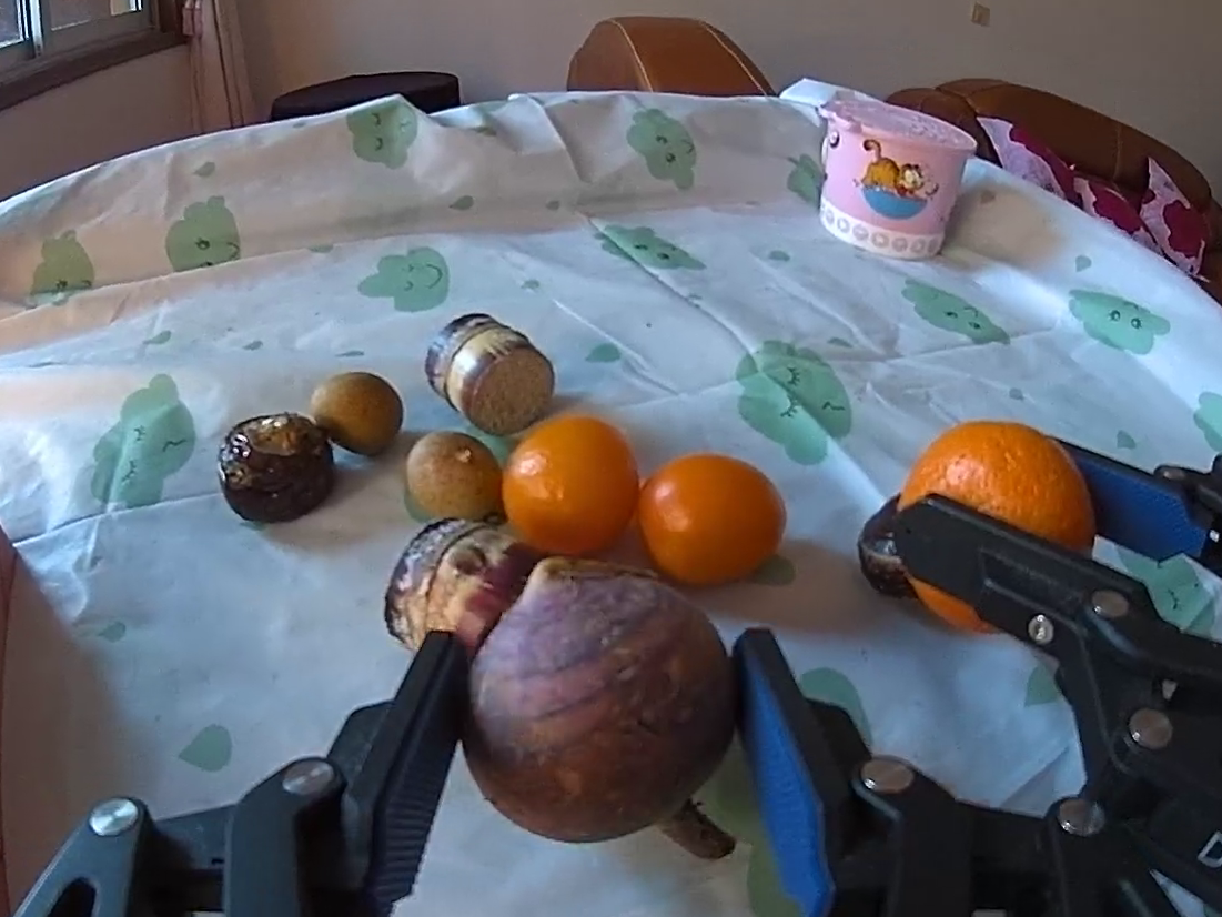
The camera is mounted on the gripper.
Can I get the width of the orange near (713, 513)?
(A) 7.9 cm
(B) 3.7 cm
B
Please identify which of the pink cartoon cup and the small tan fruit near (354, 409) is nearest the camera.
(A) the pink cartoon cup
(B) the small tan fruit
B
